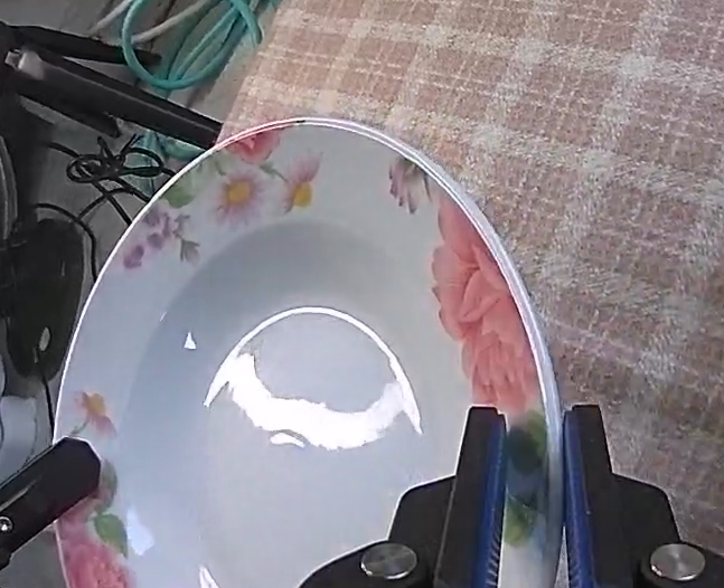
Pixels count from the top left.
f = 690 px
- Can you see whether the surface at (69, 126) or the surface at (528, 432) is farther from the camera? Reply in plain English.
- The surface at (69, 126), by depth.
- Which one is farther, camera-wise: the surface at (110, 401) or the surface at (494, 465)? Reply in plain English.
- The surface at (110, 401), by depth.
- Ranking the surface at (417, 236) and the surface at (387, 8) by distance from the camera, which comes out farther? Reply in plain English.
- I'd go with the surface at (387, 8).
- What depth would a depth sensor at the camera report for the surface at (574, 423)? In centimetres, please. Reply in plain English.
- The surface at (574, 423) sits about 11.0 centimeters away.
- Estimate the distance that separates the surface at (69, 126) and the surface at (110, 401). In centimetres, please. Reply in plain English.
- Estimated: 43.4 centimeters.
